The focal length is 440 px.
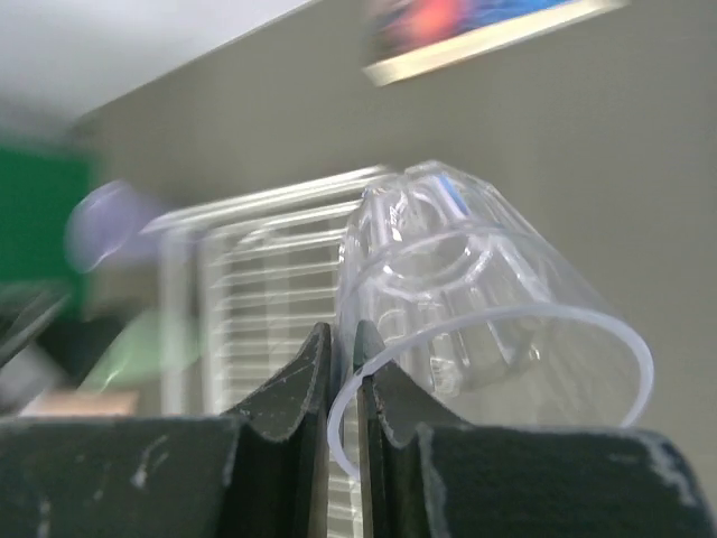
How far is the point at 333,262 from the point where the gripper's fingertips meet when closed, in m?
0.353

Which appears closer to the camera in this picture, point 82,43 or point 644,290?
point 644,290

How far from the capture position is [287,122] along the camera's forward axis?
557 millimetres

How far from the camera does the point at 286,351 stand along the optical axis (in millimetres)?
521

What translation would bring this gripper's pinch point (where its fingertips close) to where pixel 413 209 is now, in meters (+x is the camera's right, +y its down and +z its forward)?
(0.027, -0.047, 0.035)

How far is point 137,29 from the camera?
600 mm

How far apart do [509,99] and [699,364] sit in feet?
0.907

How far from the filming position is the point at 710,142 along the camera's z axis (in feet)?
1.103

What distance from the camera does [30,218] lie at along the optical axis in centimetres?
64.9

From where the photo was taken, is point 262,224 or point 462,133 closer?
point 462,133

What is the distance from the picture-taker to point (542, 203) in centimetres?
39.4

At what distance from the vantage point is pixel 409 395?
8.7cm

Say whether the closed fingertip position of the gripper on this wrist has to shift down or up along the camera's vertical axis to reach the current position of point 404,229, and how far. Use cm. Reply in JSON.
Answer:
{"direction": "up", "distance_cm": 3.8}

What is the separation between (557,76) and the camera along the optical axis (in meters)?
0.398

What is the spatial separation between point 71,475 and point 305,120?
0.552 meters

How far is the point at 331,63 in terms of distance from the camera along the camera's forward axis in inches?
20.93

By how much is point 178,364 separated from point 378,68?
439 millimetres

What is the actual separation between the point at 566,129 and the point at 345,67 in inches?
10.45

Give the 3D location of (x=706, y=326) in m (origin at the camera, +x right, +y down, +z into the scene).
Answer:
(0.261, 0.041, 0.326)

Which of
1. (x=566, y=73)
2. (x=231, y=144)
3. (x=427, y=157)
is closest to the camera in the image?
(x=566, y=73)

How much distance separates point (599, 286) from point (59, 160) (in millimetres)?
768

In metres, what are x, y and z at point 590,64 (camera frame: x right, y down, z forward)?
(0.206, -0.184, 0.385)

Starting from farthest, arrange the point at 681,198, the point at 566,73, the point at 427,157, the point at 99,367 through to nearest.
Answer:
the point at 427,157, the point at 566,73, the point at 681,198, the point at 99,367

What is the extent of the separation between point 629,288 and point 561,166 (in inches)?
4.71

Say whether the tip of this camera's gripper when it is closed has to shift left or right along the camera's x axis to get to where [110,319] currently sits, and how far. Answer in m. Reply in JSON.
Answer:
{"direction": "left", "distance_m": 0.180}

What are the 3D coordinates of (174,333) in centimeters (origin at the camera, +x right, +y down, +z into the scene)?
(-23.5, 7.7, 55.7)

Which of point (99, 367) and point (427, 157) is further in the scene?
point (427, 157)
